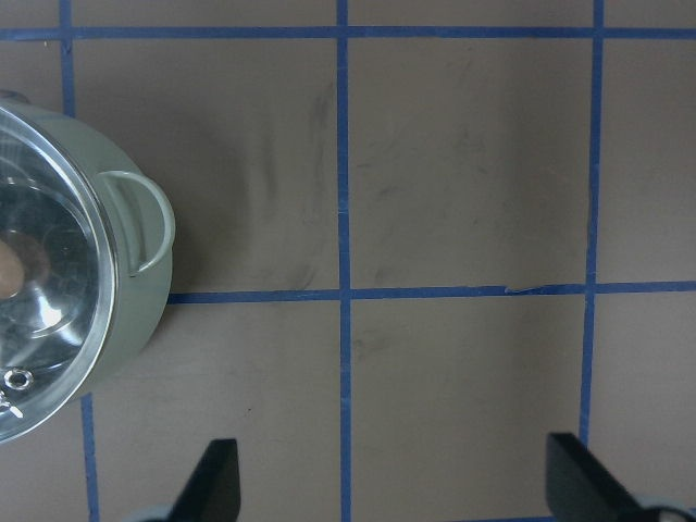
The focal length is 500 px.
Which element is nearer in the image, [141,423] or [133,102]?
[133,102]

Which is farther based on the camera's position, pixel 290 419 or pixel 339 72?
pixel 290 419

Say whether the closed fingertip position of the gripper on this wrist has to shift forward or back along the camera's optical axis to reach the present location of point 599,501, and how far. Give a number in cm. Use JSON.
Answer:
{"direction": "back", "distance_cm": 4.7}

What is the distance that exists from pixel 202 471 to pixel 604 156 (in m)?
0.47

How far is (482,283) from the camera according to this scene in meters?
0.48

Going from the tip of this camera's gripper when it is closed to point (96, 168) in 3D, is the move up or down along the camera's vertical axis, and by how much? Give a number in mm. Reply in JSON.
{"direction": "up", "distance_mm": 119}

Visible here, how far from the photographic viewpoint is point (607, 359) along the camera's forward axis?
49.1 cm

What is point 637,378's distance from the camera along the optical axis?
0.49 m

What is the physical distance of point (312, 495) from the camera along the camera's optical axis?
49.0 centimetres

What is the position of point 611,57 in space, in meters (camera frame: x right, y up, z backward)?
(0.237, 0.185, -0.462)

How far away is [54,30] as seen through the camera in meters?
0.43

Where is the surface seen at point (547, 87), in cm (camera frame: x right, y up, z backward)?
(17.7, 15.6, -46.2)

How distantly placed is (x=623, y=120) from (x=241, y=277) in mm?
385

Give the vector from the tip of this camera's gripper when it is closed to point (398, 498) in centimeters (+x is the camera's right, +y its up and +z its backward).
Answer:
(3.2, -17.8, -33.6)

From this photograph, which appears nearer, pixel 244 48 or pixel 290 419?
pixel 244 48

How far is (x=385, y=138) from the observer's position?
459 mm

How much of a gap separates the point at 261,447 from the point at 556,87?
43.7 cm

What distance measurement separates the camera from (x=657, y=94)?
467mm

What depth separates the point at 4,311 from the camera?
1.364 ft

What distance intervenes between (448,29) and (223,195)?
25.2 centimetres

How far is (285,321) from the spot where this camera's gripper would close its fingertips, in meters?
0.32

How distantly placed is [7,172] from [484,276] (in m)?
0.42

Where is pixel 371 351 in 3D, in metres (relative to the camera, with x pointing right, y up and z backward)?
(0.016, -0.090, -0.479)

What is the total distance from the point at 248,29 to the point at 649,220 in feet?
1.35

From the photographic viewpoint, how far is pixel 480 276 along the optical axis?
476mm
